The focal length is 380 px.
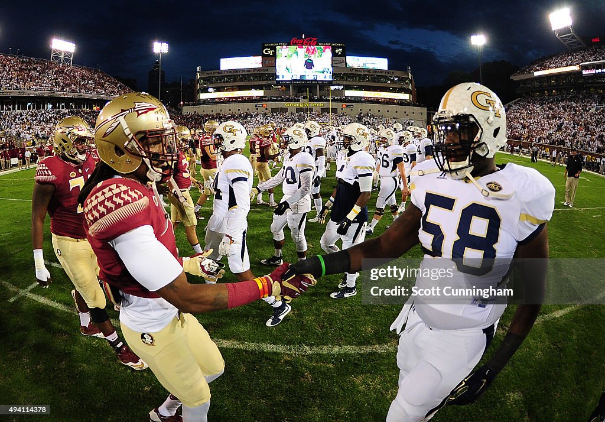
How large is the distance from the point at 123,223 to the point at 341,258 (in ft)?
4.69

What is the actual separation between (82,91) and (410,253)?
63.7 meters

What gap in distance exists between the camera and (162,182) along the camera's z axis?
2535 mm

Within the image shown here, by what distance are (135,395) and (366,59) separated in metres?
81.6

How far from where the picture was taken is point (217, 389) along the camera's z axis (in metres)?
3.97

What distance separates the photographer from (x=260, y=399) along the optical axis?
3.83 meters

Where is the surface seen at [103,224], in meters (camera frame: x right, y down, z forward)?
(-1.05, 0.07, 2.02)

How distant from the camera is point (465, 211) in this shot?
2287mm

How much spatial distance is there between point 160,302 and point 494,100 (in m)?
2.51

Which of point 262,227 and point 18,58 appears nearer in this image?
point 262,227

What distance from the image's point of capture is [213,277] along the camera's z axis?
2.67m

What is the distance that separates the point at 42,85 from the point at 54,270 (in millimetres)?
59425

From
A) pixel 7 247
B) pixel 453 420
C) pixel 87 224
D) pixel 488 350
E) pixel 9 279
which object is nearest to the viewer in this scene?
pixel 87 224

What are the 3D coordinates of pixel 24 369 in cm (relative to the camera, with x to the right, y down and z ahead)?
(-316, 179, 432)

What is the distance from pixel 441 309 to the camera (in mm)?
2314

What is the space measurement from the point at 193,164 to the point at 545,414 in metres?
13.9

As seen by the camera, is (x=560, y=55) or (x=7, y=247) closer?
(x=7, y=247)

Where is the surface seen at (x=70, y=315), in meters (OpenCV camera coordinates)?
(-3.34, 1.51, 5.48)

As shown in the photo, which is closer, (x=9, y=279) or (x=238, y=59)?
(x=9, y=279)

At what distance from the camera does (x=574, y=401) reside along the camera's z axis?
12.7 ft

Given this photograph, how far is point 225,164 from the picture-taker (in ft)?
18.1

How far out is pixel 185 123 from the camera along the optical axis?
190ft

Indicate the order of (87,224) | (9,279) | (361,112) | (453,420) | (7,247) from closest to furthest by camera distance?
(87,224) < (453,420) < (9,279) < (7,247) < (361,112)
